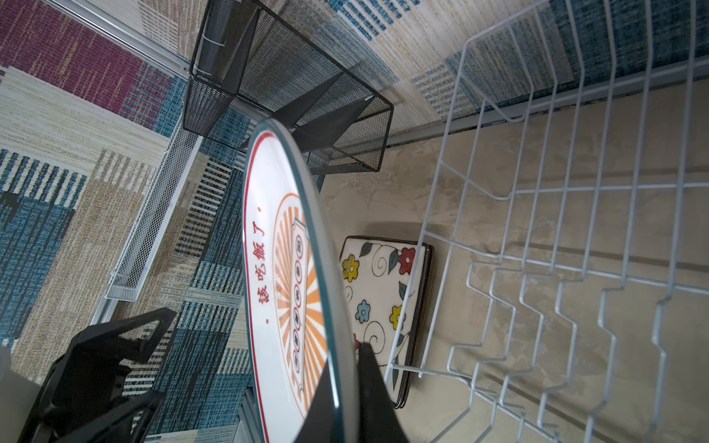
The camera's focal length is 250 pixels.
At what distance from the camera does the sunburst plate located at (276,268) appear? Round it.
19 cm
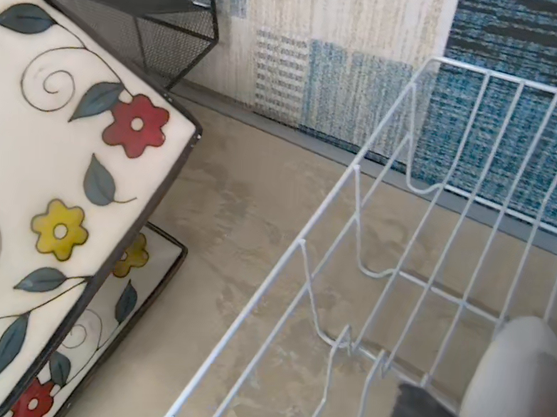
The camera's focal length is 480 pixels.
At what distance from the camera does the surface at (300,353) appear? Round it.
43 cm
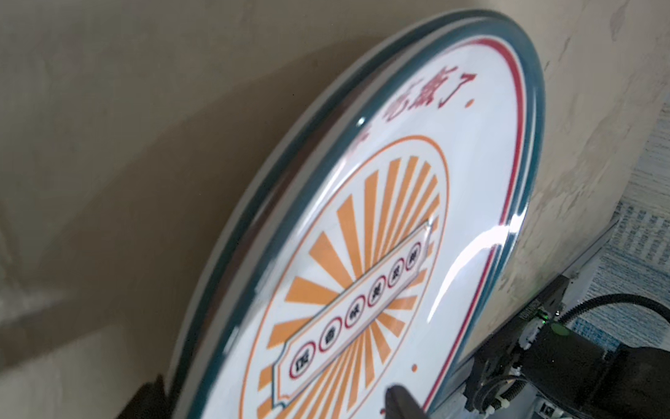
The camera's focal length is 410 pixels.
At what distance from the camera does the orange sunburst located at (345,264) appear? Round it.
14 cm
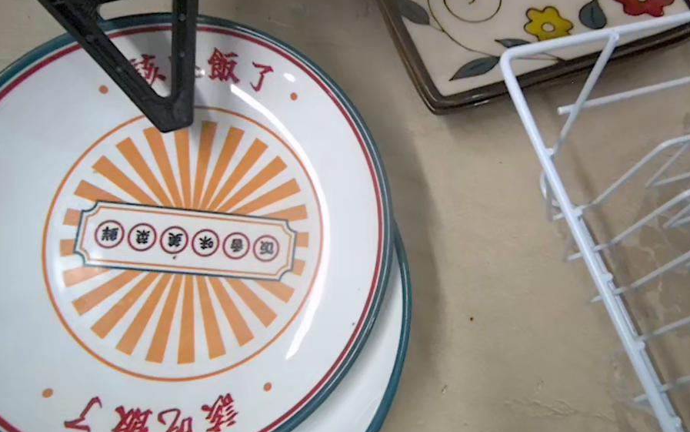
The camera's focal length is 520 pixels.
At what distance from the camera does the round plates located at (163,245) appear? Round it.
30 cm
